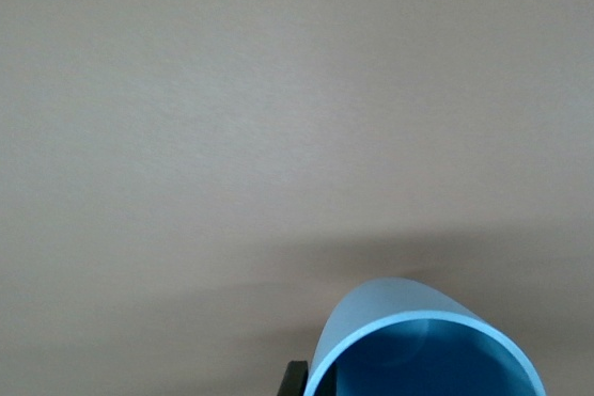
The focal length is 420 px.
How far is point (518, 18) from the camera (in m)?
0.277
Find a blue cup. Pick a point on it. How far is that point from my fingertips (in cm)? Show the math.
Where the fingertips would meet: pixel (309, 386), depth ≈ 16.4 cm
Blue cup: pixel (413, 355), depth ≈ 24.9 cm
Ahead = object depth - fingertip depth = 24.9 - 16.4 = 8.5 cm
Right of the fingertips ≈ 5.7 cm
Down from the fingertips ≈ 1.4 cm
Straight-line distance = √(ahead² + right² + down²) = √(8.5² + 5.7² + 1.4²) = 10.3 cm
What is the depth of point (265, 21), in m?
0.272
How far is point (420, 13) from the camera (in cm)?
27.5
